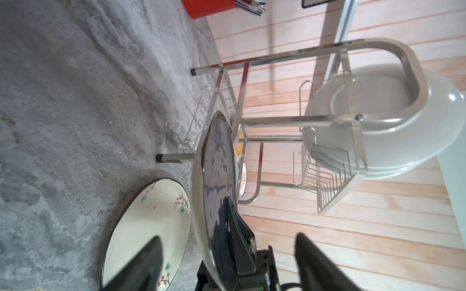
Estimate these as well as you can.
Measured from the fingertips, the cream floral plate at (156, 213) is 0.25 metres away.
